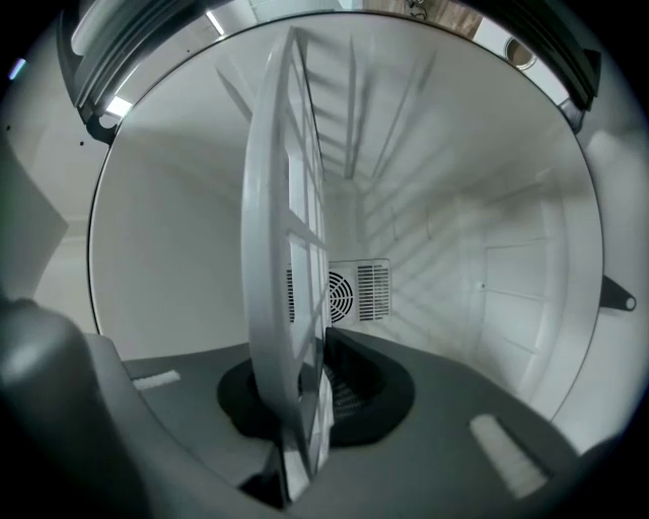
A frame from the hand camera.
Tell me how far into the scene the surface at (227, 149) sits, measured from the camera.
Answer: 12.5 cm
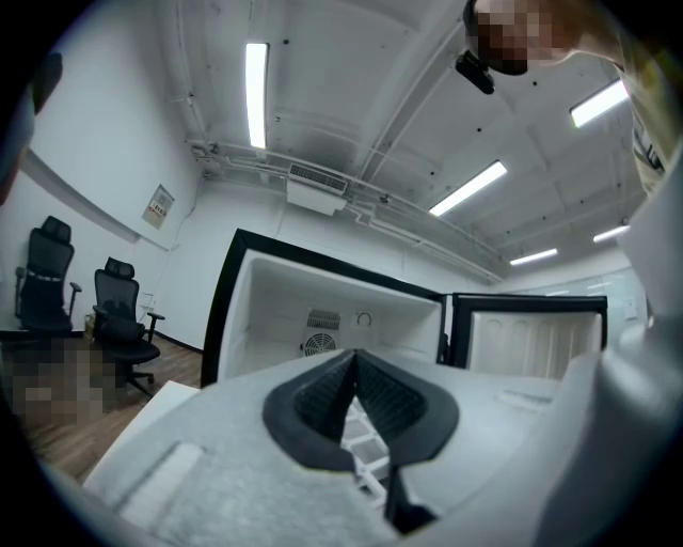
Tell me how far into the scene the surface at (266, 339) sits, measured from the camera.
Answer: 34.5 cm
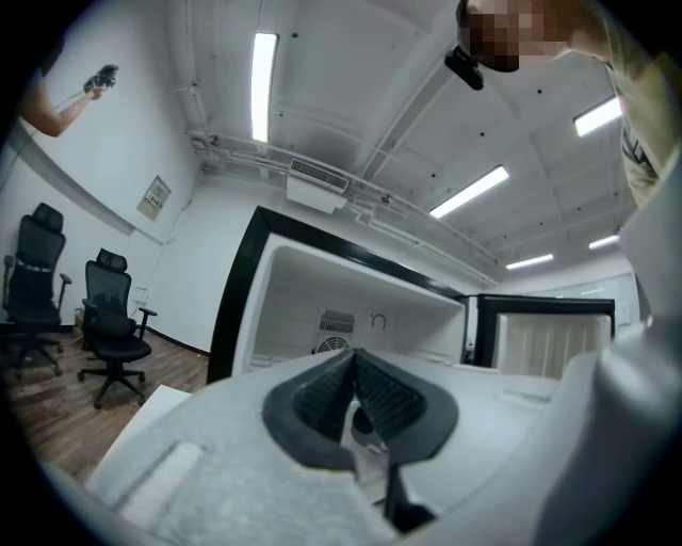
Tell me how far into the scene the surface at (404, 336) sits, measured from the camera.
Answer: 40.3 cm
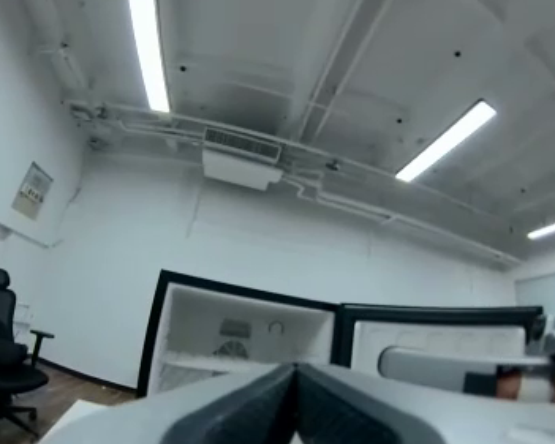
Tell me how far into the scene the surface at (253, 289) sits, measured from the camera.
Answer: 51.2 cm
